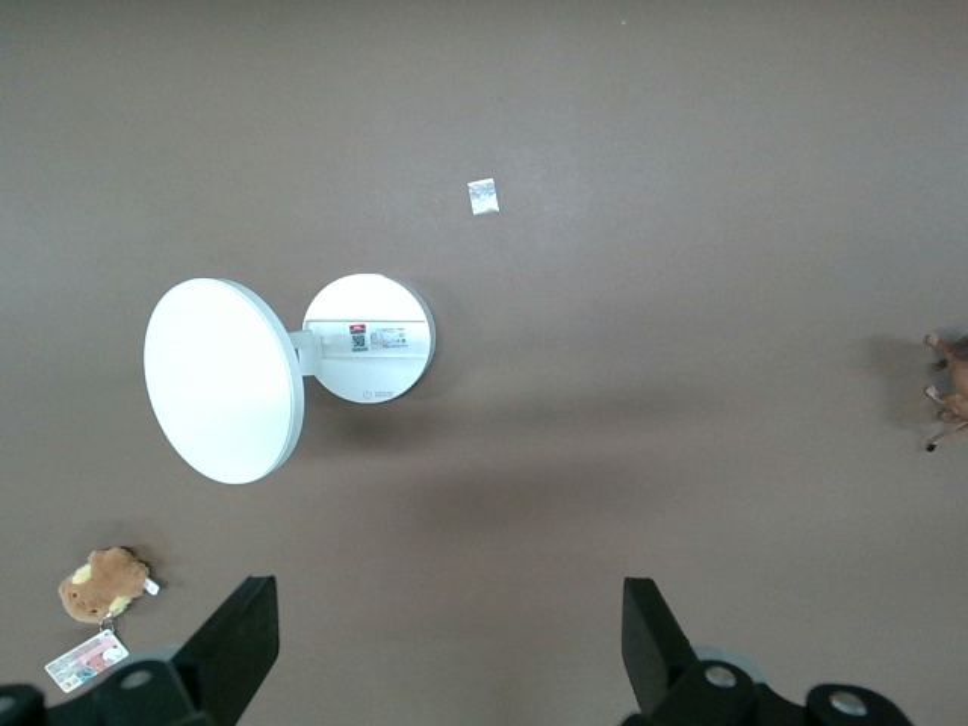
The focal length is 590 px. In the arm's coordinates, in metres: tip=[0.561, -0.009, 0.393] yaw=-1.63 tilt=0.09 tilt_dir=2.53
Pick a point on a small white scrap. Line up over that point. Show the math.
Small white scrap: pixel (481, 189)
Going straight down, the gripper lands at: (498, 365)
Offset right in the picture ≈ -0.012 m
Offset up in the picture ≈ 0.163 m
Picture right, in the arm's axes = (cos(yaw), sin(yaw)) = (cos(-1.63), sin(-1.63)) = (-0.059, -0.998)
Picture up, in the arm's axes = (-sin(yaw), cos(yaw)) = (0.998, -0.059)
Move = offset right × picture right + offset up × picture up = -0.012 × (-0.059, -0.998) + 0.163 × (0.998, -0.059) = (0.163, 0.002) m
New position = tip + move = (0.561, -0.009) + (0.163, 0.002) = (0.724, -0.007) m
Distance to move = √(0.163² + 0.002²) = 0.163 m
Lined up before moving (within 0.02 m)? 0.163 ≥ 0.02, so no
